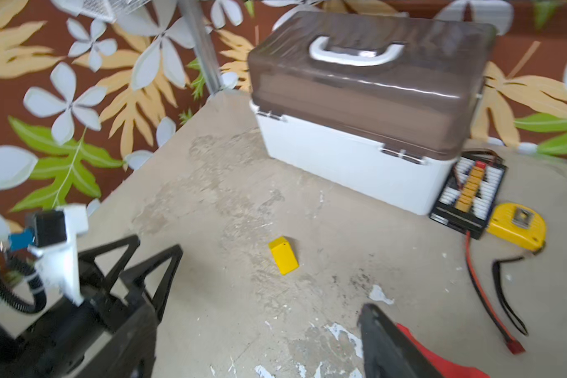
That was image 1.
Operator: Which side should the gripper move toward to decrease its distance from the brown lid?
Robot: right
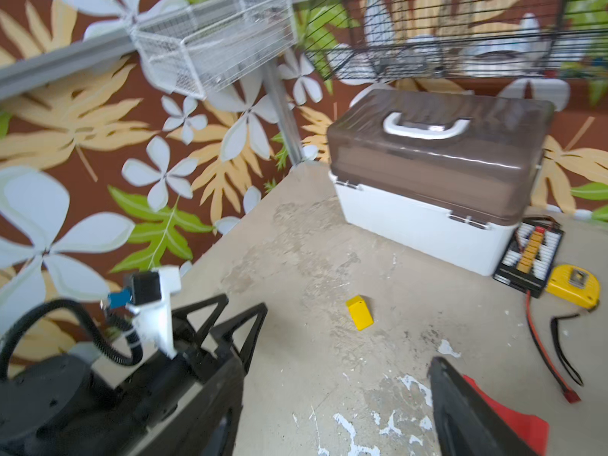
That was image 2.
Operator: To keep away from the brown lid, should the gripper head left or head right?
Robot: left
